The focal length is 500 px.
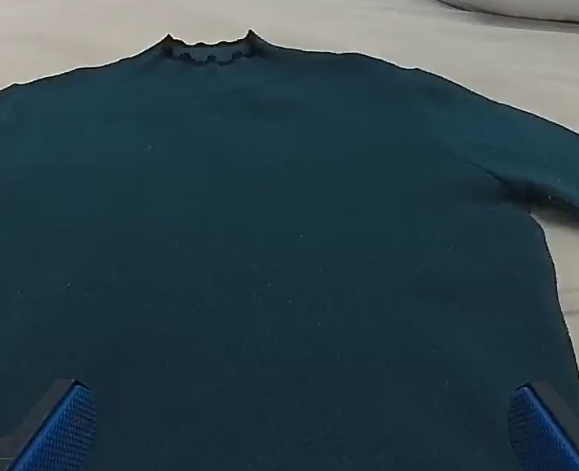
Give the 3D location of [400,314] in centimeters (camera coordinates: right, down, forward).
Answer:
(6.7, 4.8, 29.6)

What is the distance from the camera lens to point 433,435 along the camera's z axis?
237mm

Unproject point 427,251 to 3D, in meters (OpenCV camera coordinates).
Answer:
(0.094, 0.011, 0.332)

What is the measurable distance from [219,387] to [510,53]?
20.51 inches

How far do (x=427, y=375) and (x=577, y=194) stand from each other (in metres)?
0.218

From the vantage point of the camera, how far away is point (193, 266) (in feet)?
1.038

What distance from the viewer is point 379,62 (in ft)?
1.596

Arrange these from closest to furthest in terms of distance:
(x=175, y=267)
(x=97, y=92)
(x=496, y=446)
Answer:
1. (x=496, y=446)
2. (x=175, y=267)
3. (x=97, y=92)

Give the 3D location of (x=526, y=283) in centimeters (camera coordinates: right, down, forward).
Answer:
(16.1, 3.2, 31.4)

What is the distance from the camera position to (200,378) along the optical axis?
25.8cm

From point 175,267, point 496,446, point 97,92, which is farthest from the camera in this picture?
point 97,92

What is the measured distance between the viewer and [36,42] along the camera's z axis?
0.565 meters

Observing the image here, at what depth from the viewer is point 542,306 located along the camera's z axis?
30.1cm

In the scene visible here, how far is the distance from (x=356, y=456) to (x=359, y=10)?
1.917 feet

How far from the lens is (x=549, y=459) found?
8.8cm

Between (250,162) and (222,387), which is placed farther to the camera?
(250,162)

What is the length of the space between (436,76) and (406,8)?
0.221 metres

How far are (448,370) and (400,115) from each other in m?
0.248

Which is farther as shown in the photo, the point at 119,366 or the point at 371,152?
the point at 371,152

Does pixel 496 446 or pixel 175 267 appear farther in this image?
pixel 175 267

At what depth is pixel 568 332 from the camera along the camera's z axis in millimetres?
296

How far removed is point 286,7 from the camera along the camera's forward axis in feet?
2.064

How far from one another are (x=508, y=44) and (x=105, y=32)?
0.512 meters
